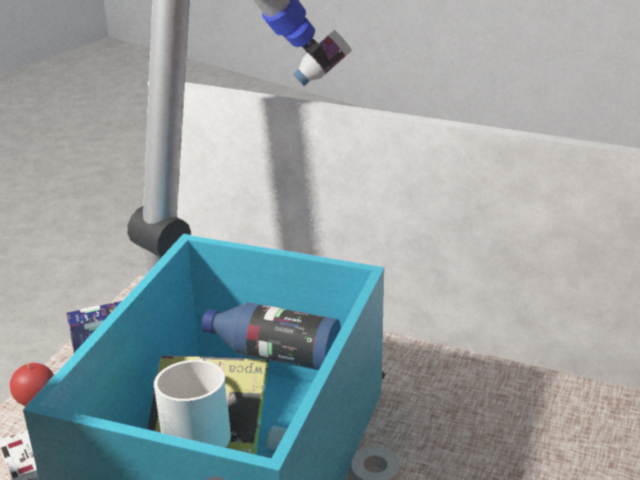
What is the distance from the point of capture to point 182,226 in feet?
4.811

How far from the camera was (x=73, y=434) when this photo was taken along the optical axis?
101.0cm

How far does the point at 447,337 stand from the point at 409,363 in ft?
0.621

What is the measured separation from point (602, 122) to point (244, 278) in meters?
2.780

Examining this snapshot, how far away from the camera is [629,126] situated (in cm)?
369.1

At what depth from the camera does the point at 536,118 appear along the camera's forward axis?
3937 mm

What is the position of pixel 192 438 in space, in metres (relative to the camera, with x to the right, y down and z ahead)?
(-0.150, 0.233, 1.092)

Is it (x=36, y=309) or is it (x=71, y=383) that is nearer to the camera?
(x=71, y=383)

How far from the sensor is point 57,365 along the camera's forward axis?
144.0cm

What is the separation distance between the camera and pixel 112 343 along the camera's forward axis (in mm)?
1162

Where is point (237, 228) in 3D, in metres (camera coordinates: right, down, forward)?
(-0.148, -0.021, 1.667)

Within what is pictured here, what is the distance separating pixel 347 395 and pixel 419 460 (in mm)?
165

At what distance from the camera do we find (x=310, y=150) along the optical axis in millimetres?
1527

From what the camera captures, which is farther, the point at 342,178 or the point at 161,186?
the point at 342,178

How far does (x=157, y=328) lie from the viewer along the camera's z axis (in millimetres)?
1278

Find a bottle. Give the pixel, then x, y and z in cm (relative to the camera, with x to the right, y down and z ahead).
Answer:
[333, 54], at (2.3, -32.2, 161.4)

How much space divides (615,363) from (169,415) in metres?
0.768

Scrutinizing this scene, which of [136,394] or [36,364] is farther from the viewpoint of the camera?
[36,364]
